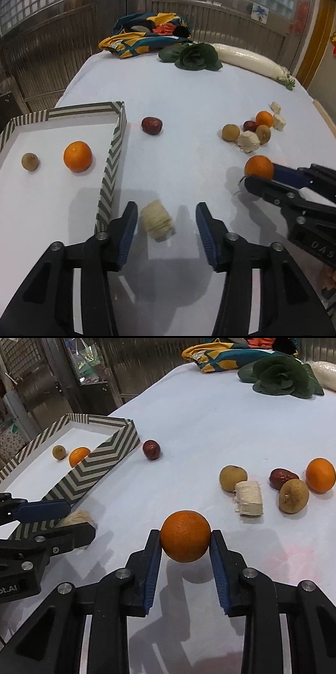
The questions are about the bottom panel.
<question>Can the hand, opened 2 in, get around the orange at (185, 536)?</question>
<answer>Yes.</answer>
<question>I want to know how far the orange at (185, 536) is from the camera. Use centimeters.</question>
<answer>Approximately 10.7 cm.</answer>
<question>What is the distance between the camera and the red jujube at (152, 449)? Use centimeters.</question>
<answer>Approximately 22.0 cm.</answer>
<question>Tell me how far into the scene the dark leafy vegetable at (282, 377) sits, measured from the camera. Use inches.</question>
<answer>Approximately 11.7 in.</answer>
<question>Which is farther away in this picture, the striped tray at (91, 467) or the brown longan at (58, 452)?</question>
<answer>The brown longan.</answer>
